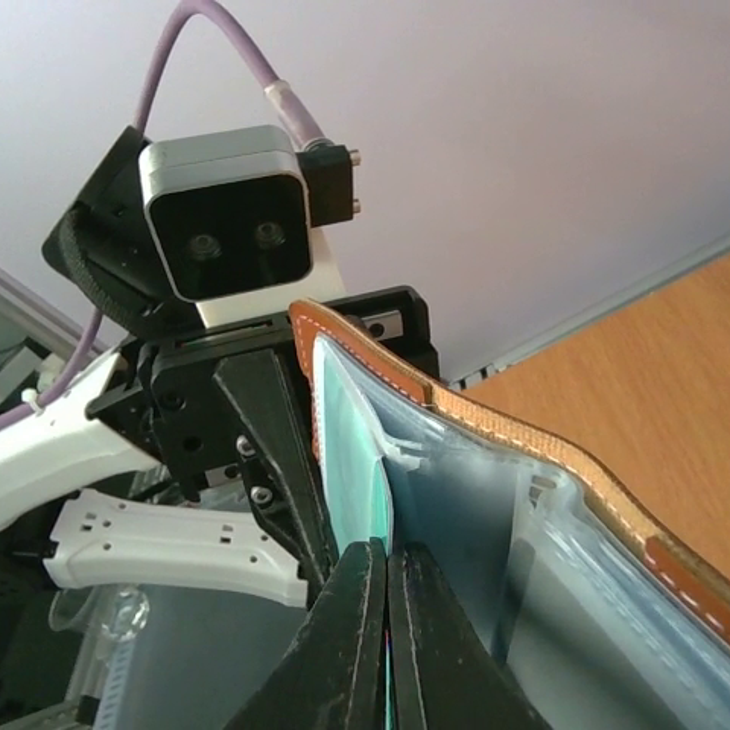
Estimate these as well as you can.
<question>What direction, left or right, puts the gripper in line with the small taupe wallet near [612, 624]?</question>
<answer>right</answer>
